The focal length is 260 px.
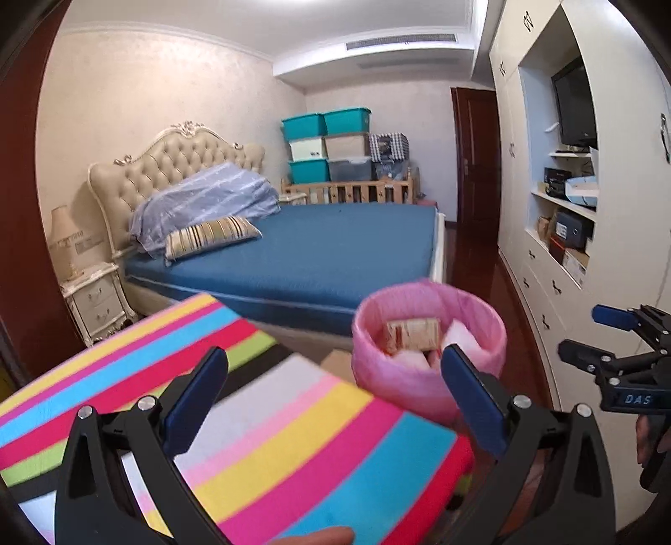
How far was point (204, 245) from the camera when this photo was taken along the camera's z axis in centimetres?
120.0

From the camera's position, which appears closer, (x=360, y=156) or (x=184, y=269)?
(x=184, y=269)

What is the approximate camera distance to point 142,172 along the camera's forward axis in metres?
1.469

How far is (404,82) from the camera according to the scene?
9.510 ft

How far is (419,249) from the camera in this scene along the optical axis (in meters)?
1.053

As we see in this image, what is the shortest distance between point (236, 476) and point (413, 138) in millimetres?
3965

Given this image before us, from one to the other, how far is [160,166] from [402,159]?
2.499 metres

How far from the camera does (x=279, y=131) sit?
10.192ft

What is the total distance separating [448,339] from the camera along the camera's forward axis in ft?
1.219

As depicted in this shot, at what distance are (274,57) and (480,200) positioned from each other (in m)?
3.523

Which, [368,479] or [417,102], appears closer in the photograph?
[368,479]

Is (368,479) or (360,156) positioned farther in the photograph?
(360,156)

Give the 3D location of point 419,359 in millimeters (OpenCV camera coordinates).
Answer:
(129, 129, 369)

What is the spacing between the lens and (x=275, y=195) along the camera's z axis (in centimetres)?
221.0

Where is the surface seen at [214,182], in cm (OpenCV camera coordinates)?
(-89.3, -68.6, 167.6)

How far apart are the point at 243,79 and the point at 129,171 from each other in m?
1.911

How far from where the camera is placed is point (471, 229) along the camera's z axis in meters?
3.288
